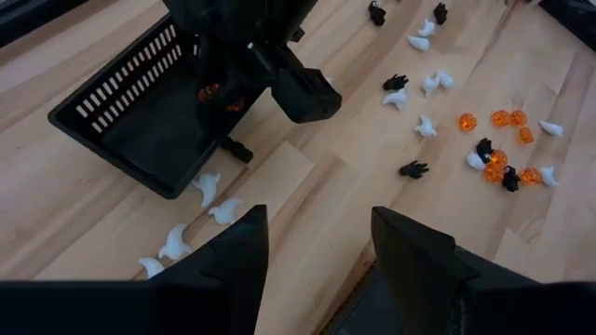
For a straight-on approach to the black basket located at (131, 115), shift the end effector 17.3 cm to the left and 0.6 cm up.
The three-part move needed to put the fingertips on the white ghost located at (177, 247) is 11.8 cm to the left, 9.8 cm down and 12.7 cm forward.
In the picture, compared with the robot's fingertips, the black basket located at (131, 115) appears higher.
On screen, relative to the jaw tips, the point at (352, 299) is lower.
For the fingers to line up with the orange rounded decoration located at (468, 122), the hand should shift 21.6 cm to the right.
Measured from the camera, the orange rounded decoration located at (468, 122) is 40.2 cm away.
